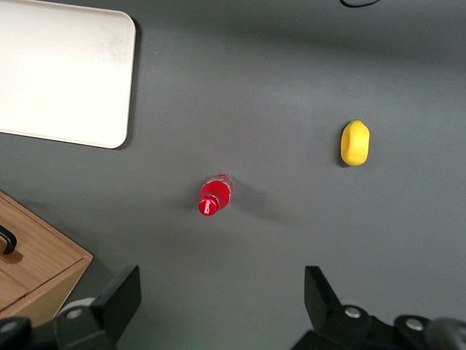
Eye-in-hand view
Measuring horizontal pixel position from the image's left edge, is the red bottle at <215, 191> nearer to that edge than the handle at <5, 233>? no
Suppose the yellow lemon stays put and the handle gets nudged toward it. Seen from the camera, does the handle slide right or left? right
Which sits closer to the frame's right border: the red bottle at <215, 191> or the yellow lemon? the yellow lemon
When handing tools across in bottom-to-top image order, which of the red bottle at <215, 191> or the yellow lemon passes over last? the yellow lemon
